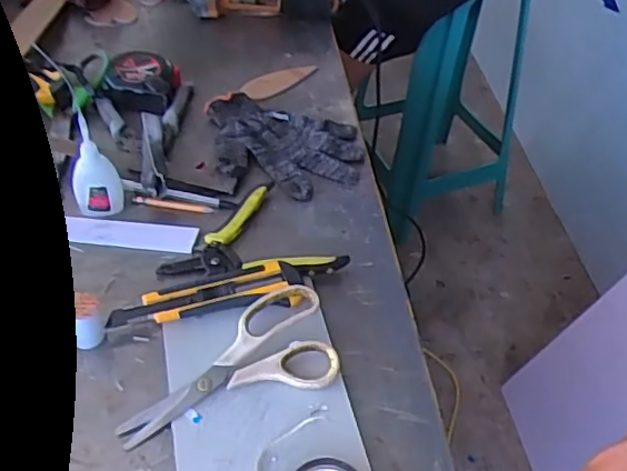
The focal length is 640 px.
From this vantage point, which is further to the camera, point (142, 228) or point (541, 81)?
point (541, 81)

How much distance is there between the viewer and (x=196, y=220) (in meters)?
0.648

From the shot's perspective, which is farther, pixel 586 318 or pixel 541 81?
pixel 541 81

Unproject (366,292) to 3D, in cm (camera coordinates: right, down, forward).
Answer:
(4.9, 5.3, 59.6)

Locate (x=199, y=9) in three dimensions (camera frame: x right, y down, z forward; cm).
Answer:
(-16.1, -32.0, 90.9)

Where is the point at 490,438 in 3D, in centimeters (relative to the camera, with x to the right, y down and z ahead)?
(36.4, 41.6, 132.0)

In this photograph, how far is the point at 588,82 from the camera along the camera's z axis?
1742mm

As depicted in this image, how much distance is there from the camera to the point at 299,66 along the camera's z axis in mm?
858

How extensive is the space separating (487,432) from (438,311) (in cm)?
30.5

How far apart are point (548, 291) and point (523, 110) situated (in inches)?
20.72

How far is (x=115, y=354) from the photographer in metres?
0.537

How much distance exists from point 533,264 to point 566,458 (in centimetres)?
58.2

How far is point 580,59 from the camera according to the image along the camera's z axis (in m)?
1.693

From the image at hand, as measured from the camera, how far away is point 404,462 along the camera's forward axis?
48.4cm

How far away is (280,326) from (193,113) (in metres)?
0.339

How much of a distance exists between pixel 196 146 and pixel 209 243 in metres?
0.150

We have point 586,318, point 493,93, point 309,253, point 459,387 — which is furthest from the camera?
point 493,93

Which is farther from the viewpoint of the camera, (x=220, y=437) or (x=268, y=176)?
(x=268, y=176)

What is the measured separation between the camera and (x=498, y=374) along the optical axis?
56.02 inches

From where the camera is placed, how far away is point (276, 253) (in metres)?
0.612

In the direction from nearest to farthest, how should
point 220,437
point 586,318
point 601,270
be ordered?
point 220,437, point 586,318, point 601,270

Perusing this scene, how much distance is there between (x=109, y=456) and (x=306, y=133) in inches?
16.48

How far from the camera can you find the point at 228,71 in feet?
2.803
